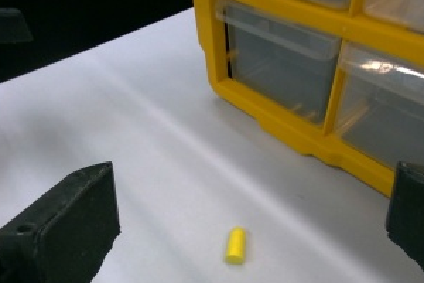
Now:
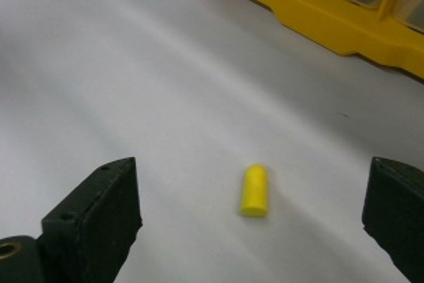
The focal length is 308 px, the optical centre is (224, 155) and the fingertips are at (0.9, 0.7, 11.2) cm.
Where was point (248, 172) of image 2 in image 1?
[232, 232]
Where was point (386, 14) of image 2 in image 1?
[328, 132]
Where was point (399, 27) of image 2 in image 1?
[336, 141]
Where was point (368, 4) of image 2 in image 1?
[317, 125]
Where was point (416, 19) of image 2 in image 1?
[346, 137]
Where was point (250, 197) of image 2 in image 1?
[232, 248]
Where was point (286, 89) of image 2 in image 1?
[262, 176]
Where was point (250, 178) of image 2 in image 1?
[233, 236]
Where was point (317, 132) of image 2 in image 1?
[282, 207]
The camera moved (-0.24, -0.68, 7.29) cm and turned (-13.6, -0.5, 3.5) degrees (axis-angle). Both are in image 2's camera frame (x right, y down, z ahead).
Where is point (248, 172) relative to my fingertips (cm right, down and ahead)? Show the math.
In image 1: (232, 232)
Lens distortion: small
With the camera's turn undone = (232, 232) rotated by (13.6, 0.5, -3.5) degrees = (237, 157)
Shift in y = 157 − 172 = -15 px
Pixels from centre = 157 − 155 = 2 px
Depth = (focal length × move down − pixels from centre × move ahead) ÷ shift = (308 × (-0.68) − 2 × 7.29) ÷ (-15) = (-209.44 − 14.58) ÷ (-15) = -224.02 ÷ (-15) = 14.9 cm
Right of the camera = (x − centre x) × depth ÷ focal length = (248 − 224) × 14.9 ÷ 308 = 1.2 cm
Down from the camera = (y − centre y) × depth ÷ focal length = (172 − 155) × 14.9 ÷ 308 = 0.8 cm
From the fingertips = (right, down, depth) − fingertips = (1.2, 0.8, 14.9) − (0.9, 0.7, 11.2) = (0.3, 0.1, 3.7) cm
Would the fingertips close on that exact spot? no
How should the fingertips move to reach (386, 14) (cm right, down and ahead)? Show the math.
In image 1: (328, 132)
Lens distortion: small
With the camera's turn undone = (328, 132) rotated by (13.6, 0.5, -3.5) degrees = (332, 49)
Shift in x = 332 − 386 = -54 px
Pixels from centre = 332 − 224 = 108 px
Depth = (focal length × move right − pixels from centre × move ahead) ÷ shift = (308 × (-0.24) − 108 × 7.29) ÷ (-54) = (-73.92 − 787.32) ÷ (-54) = -861.24 ÷ (-54) = 15.9 cm
Right of the camera = (x − centre x) × depth ÷ focal length = (386 − 224) × 15.9 ÷ 308 = 8.4 cm
Down from the camera = (y − centre y) × depth ÷ focal length = (14 − 155) × 15.9 ÷ 308 = -7.3 cm
From the fingertips = (right, down, depth) − fingertips = (8.4, -7.3, 15.9) − (0.9, 0.7, 11.2) = (7.5, -8.0, 4.7) cm
Would the fingertips close on that exact spot? no
